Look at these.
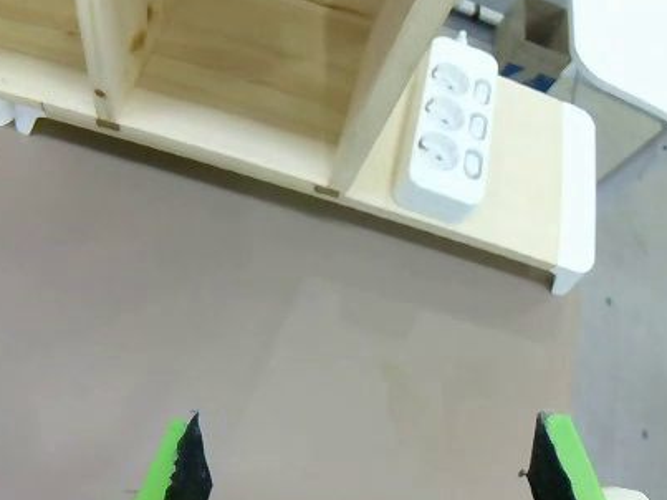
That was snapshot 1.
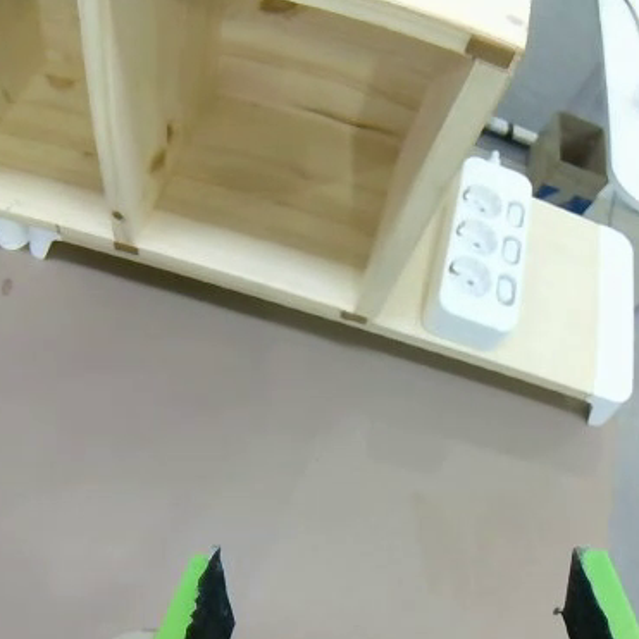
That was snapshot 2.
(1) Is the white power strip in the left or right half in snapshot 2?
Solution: right
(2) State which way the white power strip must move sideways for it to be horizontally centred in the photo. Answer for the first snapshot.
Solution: left
